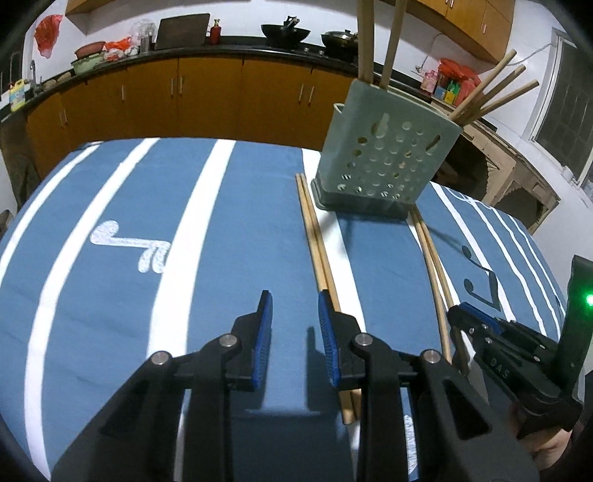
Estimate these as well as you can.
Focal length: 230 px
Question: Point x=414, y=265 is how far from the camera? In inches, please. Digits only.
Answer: 8.7

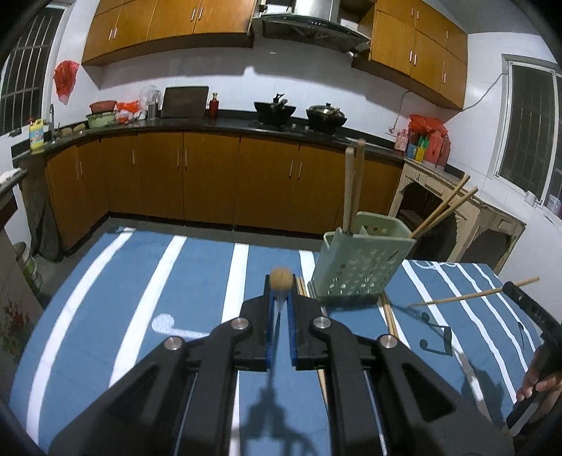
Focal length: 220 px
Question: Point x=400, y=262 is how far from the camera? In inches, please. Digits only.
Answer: 11.8

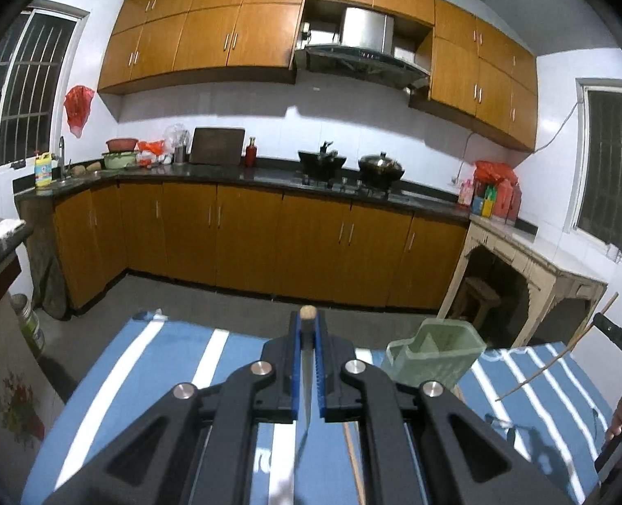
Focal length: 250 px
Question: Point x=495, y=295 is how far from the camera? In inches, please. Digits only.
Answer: 44.4

